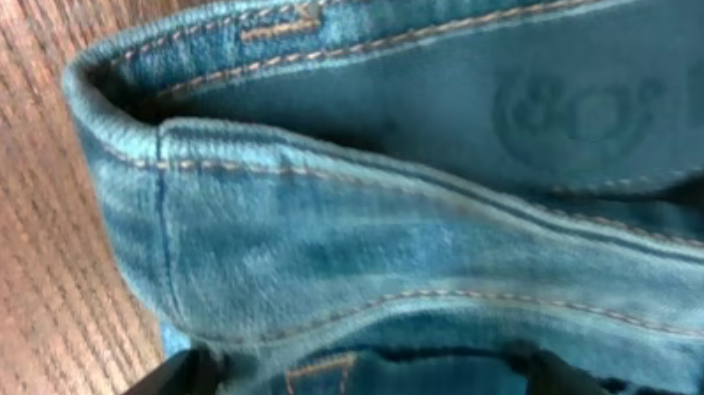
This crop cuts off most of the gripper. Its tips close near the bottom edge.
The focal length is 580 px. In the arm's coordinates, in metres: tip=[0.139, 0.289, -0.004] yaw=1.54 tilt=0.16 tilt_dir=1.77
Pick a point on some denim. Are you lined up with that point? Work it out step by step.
Denim: at (560, 140)
Spot straight below the gripper: (362, 354)
Error right in the image ≈ 0.031 m
Error up in the image ≈ 0.038 m
Image right, in the arm's axes = (cos(yaw), sin(yaw)) = (cos(1.54), sin(1.54)) = (0.031, 1.000)
Image up, in the arm's axes = (-sin(yaw), cos(yaw)) = (-1.000, 0.031)
Move = error right × image right + error up × image up = 0.031 × (0.031, 1.000) + 0.038 × (-1.000, 0.031) = (-0.037, 0.032) m
New position = tip + move = (0.139, 0.289) + (-0.037, 0.032) = (0.102, 0.321) m
Distance to move = √((-0.037)² + 0.032²) = 0.049 m
Lined up (within 0.02 m)? 0.049 ≥ 0.02, so no
